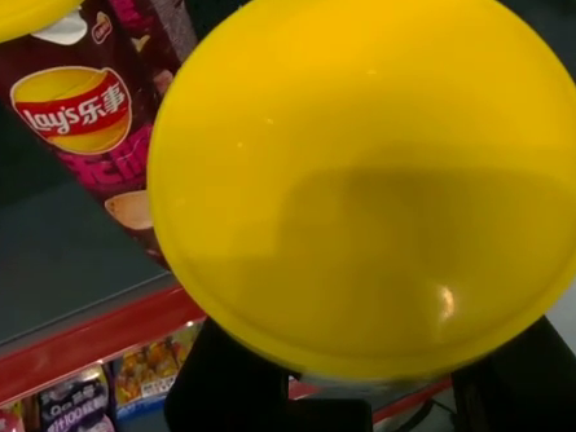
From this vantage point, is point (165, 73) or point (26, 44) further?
point (165, 73)

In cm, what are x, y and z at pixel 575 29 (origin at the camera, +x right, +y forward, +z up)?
(30.4, 42.5, 19.9)

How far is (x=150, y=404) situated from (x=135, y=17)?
57.6 cm

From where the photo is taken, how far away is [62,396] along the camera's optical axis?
73.0cm

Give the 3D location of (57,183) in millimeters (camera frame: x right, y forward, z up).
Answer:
(-217, 421, 31)

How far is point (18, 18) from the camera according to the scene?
6.61 inches

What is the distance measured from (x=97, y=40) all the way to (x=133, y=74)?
0.081ft

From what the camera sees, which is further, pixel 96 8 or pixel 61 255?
pixel 61 255

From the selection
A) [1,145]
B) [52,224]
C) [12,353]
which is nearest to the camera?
[12,353]

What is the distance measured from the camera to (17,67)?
0.181m

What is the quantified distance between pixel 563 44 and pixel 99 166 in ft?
1.472

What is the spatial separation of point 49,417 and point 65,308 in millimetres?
504

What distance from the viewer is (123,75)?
205 mm

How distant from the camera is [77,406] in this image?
0.716 metres

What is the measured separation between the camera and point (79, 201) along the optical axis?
403 mm

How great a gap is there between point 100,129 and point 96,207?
0.664ft

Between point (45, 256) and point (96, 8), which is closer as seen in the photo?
point (96, 8)

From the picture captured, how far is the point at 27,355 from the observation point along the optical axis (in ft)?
1.096

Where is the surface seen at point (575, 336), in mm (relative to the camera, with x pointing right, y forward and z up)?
(798, 1113, -338)

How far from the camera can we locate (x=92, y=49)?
0.615 ft

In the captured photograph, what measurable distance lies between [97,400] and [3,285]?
1.419 ft

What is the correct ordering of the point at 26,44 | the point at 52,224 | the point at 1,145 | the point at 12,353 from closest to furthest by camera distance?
the point at 26,44 < the point at 12,353 < the point at 52,224 < the point at 1,145

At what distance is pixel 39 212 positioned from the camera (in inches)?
15.86
